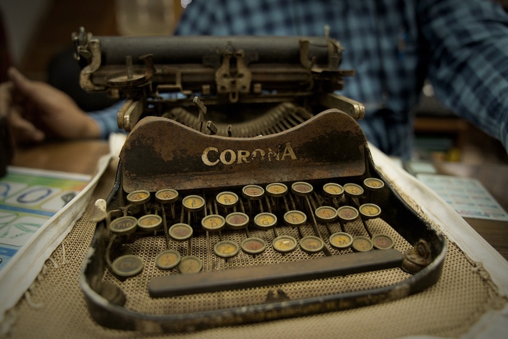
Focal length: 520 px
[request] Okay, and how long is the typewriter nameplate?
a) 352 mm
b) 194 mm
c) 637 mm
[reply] b) 194 mm
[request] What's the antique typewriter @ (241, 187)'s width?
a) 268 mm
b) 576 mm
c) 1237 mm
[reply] a) 268 mm
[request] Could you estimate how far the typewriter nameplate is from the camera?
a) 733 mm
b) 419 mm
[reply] b) 419 mm
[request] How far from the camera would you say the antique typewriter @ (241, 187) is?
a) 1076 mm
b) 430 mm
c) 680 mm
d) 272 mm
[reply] b) 430 mm
